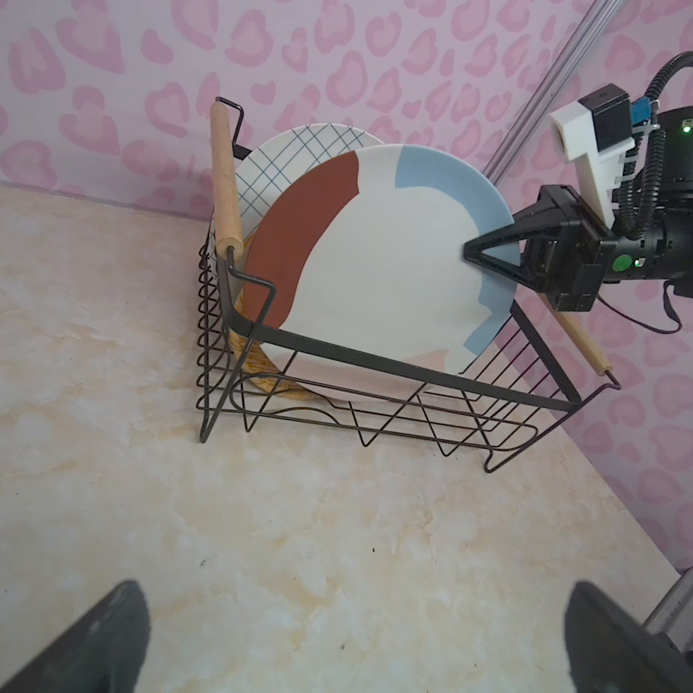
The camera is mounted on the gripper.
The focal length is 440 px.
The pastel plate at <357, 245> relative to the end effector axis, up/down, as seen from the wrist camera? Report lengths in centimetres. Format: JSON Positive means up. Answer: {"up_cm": 0.1}
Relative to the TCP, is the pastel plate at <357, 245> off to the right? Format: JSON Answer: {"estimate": true}
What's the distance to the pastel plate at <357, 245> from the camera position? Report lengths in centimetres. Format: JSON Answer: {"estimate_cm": 37.1}
